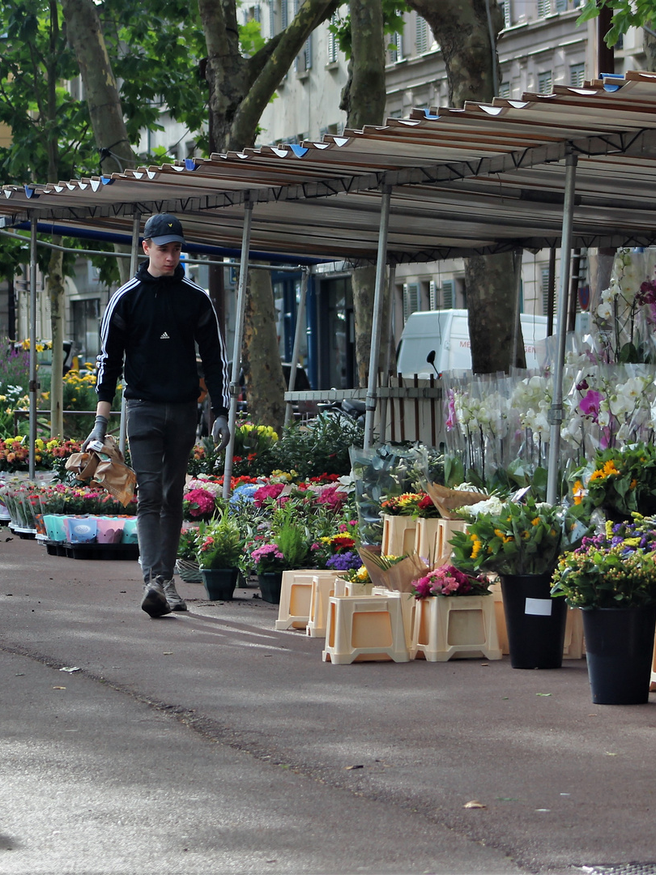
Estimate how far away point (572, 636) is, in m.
16.766
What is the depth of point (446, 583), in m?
16.891
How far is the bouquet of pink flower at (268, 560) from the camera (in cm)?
2104.7
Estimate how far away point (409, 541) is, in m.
20.187
